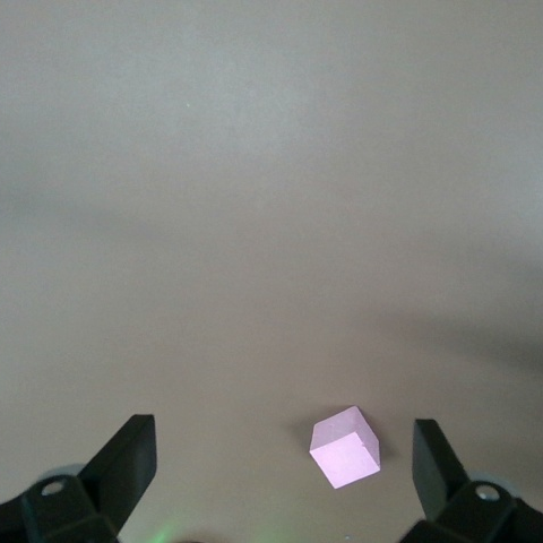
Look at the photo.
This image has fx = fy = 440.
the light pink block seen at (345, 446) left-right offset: Right by 0.05 m.
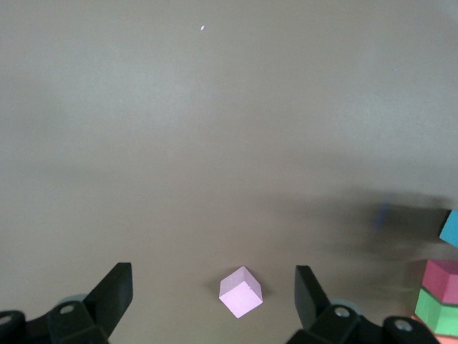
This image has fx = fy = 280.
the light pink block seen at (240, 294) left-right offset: Right by 0.03 m.
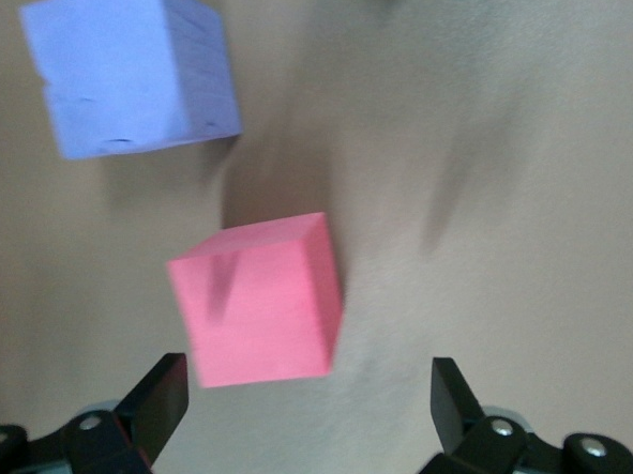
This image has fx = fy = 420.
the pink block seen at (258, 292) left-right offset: Left by 0.02 m.
